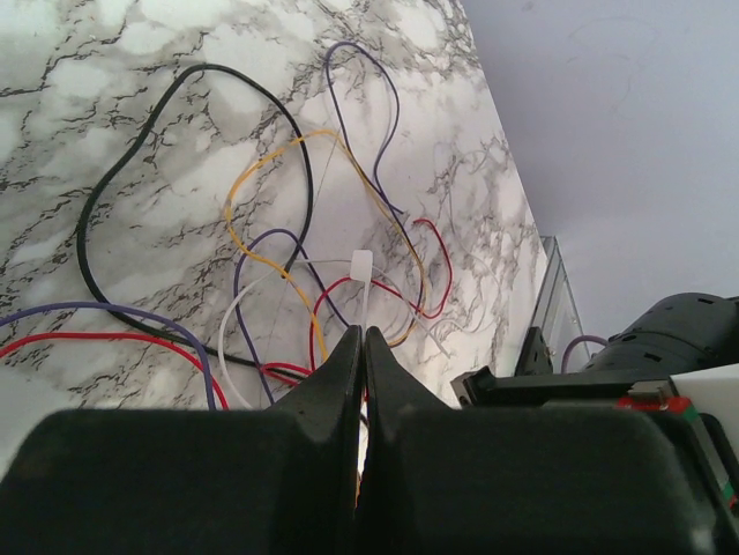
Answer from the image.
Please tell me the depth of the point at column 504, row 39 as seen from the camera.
586 millimetres
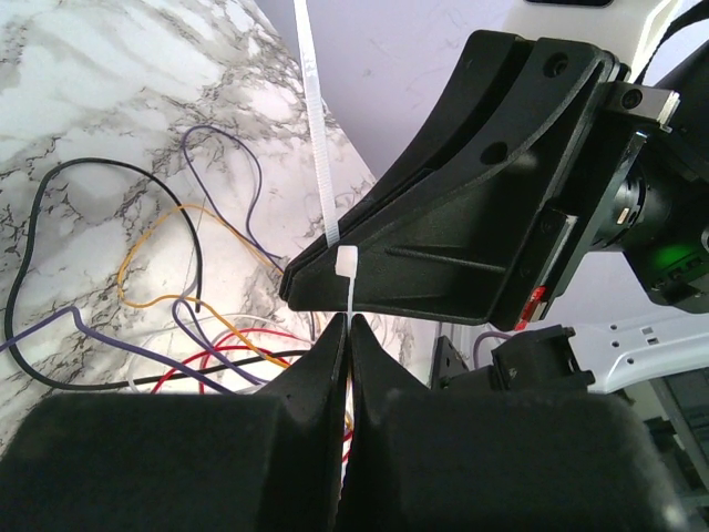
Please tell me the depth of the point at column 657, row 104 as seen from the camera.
129 millimetres
